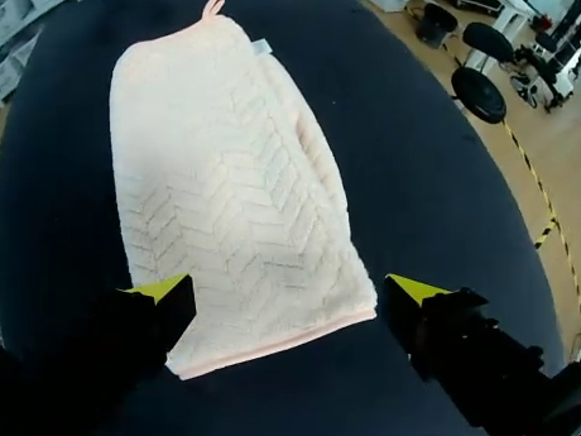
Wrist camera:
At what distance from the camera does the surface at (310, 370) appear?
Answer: 19 cm
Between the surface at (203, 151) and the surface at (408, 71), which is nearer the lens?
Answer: the surface at (203, 151)
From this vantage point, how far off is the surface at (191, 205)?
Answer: 19 cm
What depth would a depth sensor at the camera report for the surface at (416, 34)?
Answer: 132 cm
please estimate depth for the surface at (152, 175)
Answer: 20 cm
